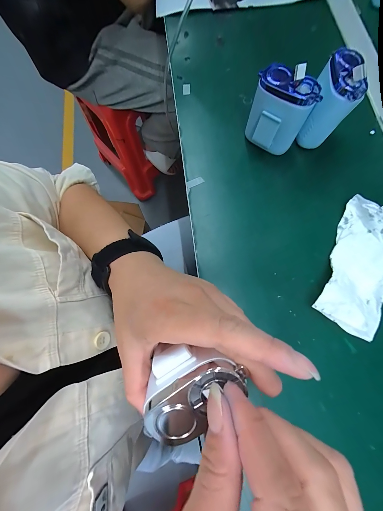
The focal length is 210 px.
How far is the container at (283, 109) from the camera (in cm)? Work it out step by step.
Endpoints: (304, 71), (256, 145)
True size ≈ 10.9 cm
Size in the image = √((304 - 256)² + (145 - 71)²) = 88 px
Depth = focal length × true size / size in the image = 210 × 10.9 / 88 = 26.0 cm
